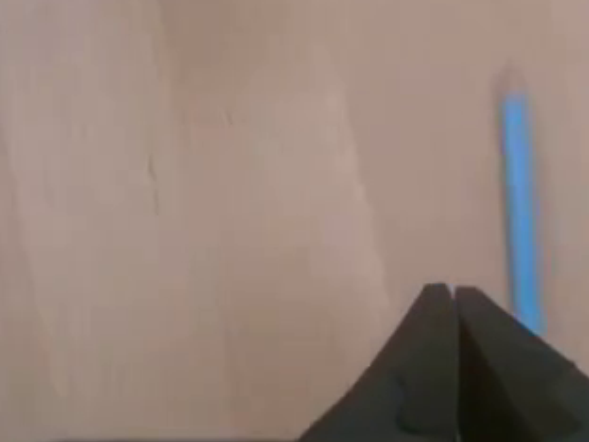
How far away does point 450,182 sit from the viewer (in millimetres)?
184

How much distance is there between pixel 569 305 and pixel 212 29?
0.455ft

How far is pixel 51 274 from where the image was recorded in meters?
0.180

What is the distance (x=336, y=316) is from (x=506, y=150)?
0.245 ft

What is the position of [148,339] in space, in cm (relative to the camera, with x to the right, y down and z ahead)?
(-3.9, 3.3, 17.7)

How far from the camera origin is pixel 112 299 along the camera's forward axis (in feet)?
0.586

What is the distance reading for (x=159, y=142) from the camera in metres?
0.186

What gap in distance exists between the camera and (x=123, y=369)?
0.176 meters

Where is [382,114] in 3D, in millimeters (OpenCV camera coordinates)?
(28, -33, 187)

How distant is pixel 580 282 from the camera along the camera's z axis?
179 millimetres

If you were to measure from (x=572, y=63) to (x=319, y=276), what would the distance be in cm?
11.0

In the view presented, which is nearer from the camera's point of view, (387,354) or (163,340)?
(387,354)

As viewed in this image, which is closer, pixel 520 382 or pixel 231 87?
pixel 520 382

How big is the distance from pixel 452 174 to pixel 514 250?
0.100 ft

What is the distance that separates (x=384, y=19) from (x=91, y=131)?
9.4cm

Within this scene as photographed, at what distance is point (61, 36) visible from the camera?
7.50 inches

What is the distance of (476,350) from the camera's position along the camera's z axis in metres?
0.076

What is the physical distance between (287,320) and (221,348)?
0.065 feet

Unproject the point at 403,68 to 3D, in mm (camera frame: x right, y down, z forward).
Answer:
(35, -48, 190)

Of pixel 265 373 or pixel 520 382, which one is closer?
pixel 520 382

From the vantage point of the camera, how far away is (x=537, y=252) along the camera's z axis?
0.181 meters
